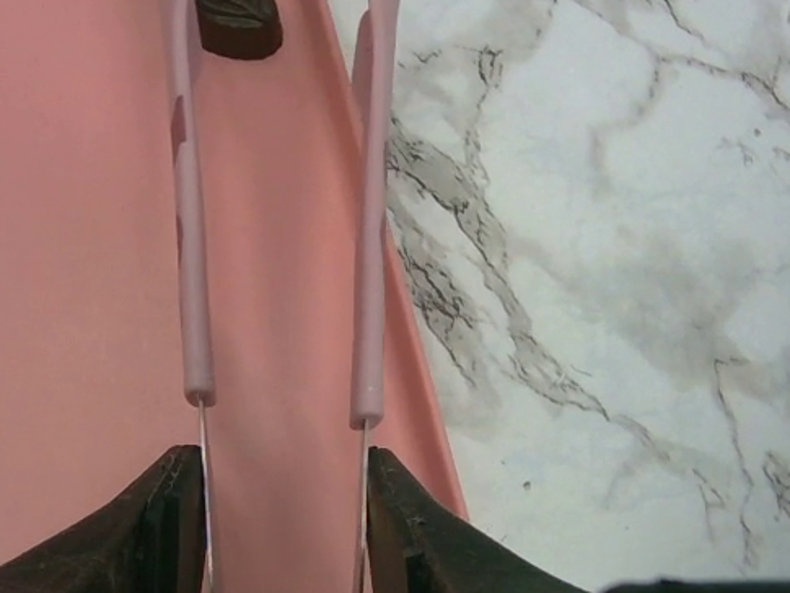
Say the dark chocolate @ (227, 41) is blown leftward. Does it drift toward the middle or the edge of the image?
the edge
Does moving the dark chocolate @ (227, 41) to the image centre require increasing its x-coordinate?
yes
